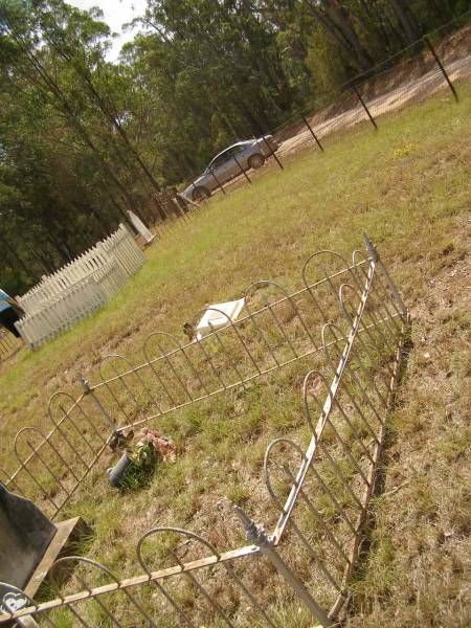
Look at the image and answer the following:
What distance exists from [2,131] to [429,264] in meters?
30.4

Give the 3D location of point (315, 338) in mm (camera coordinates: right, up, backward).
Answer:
(783, -240, -5418)

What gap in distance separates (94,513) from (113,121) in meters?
29.9

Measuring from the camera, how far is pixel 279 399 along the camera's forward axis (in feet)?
15.4

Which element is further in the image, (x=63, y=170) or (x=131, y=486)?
(x=63, y=170)

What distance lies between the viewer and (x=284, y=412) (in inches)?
175

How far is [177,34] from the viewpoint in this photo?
3928 cm

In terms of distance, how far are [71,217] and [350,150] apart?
32839 millimetres

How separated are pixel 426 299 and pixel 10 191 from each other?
32.2 meters

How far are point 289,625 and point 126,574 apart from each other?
1526 mm

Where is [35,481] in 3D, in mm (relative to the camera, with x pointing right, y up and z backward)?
(-2037, -1707, -5633)

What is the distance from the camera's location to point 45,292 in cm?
1524

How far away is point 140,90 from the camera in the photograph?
3550 cm

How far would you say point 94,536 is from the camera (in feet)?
14.6

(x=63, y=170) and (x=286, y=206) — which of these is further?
(x=63, y=170)

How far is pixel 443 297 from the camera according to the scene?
4762 millimetres

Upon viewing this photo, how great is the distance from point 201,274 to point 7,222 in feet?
92.9

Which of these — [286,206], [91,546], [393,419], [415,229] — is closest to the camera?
[393,419]

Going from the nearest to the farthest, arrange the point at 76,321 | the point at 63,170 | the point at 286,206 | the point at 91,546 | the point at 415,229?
the point at 91,546 → the point at 415,229 → the point at 286,206 → the point at 76,321 → the point at 63,170

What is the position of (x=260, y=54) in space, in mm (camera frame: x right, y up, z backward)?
(1747, 18402, -39375)

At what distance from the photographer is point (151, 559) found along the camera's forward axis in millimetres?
3830

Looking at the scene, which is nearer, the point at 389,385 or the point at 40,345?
the point at 389,385

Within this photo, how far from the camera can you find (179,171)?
5569 centimetres
